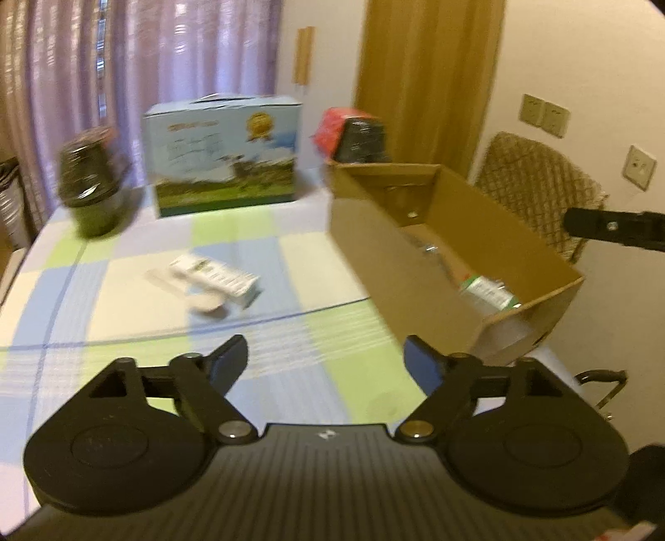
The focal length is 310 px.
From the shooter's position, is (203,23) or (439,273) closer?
(439,273)

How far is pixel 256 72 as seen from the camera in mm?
1190

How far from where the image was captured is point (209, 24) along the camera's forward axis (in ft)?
3.21

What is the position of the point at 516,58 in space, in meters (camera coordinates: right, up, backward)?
(0.596, 0.643, -0.673)

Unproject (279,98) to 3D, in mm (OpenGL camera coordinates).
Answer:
(-89, 317, -527)

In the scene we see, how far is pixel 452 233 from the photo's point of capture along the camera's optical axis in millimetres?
527

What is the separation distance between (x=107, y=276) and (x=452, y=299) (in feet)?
1.52

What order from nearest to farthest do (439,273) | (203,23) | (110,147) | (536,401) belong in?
(536,401) → (439,273) → (110,147) → (203,23)

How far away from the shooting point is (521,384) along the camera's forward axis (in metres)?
0.07

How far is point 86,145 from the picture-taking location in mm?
365

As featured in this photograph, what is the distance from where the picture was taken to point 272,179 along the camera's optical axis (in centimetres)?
56.4

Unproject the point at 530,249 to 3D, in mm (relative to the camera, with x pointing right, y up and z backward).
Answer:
(286, 21, -367)

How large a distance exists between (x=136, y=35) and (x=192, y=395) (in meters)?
1.51

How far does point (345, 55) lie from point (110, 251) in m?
0.71

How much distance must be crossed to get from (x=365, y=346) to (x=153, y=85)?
141.4cm

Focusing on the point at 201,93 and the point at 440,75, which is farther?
the point at 201,93

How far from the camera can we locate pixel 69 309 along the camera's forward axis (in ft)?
1.05

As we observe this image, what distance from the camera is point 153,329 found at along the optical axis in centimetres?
33.2

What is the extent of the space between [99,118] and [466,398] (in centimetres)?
156.2

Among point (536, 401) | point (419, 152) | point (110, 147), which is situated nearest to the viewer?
point (536, 401)

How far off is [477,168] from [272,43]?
1.04m

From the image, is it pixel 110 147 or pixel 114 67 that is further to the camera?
pixel 114 67

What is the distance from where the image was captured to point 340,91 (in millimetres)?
750
